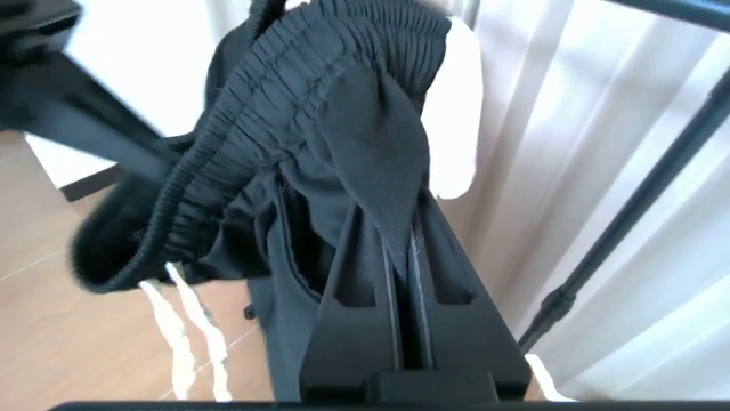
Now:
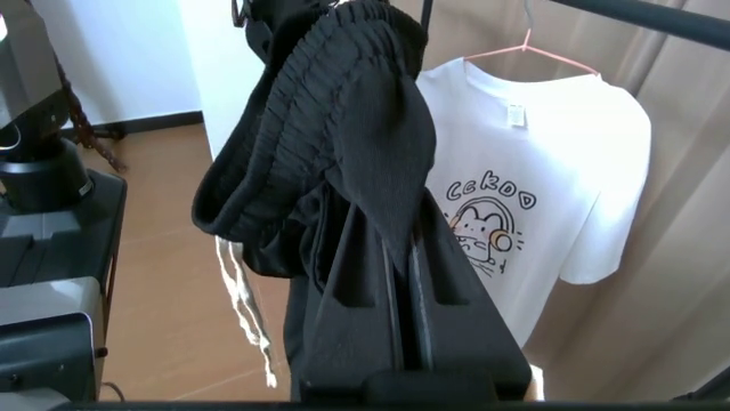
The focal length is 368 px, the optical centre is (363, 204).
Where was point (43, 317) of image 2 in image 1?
out of view
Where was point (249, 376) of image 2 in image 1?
[169, 394]
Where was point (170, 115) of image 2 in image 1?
out of view
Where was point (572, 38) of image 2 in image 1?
out of view
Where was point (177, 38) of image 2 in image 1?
out of view
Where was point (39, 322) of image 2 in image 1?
out of view
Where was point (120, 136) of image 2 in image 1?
out of view
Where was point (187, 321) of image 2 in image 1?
[74, 364]
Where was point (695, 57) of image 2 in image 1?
out of view
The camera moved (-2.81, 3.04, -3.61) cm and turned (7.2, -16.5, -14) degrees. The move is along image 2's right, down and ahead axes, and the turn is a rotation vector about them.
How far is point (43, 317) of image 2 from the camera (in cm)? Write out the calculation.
Match in image 1: out of view, so can't triangulate
Depth ≈ 37.3 cm
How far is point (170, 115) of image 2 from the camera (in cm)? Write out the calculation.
Match in image 1: out of view, so can't triangulate
Depth ≈ 241.5 cm
